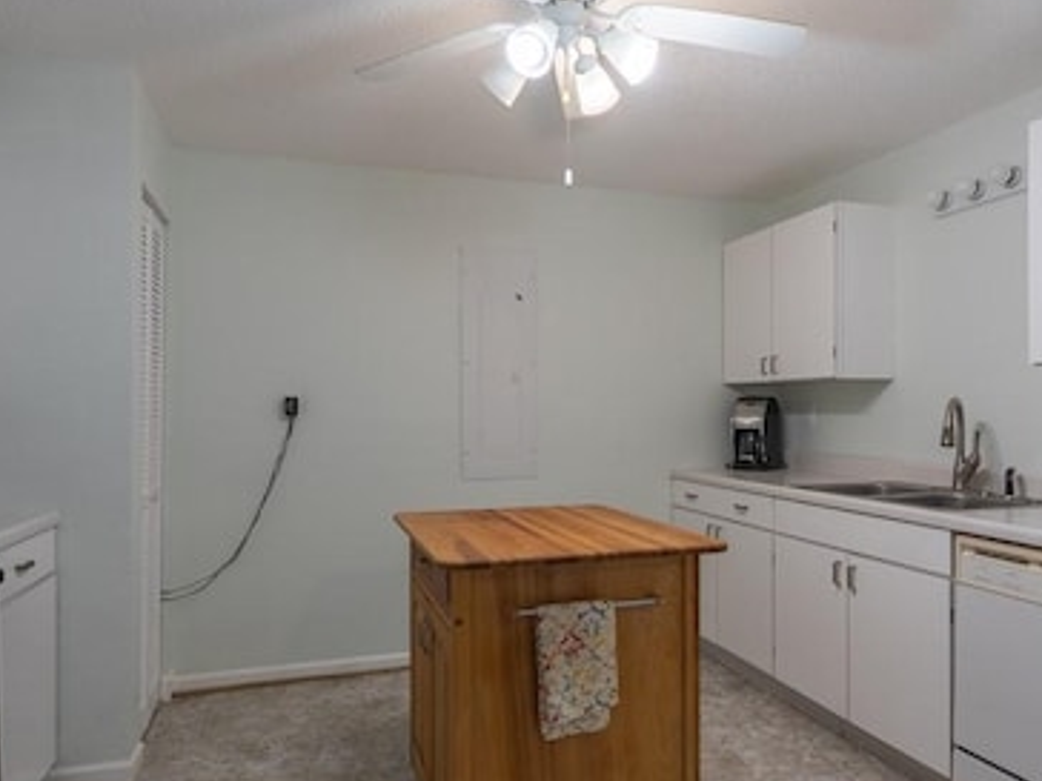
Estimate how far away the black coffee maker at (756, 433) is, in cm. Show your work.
Edges: (756, 395), (756, 470)
Real size ≈ 38.0 cm
Apparent size = 470 − 395 = 75 px
Focal length ≈ 780 px
Distance from the camera = focal length × real size / apparent size = 780 × 38.0 / 75 = 395.2 cm
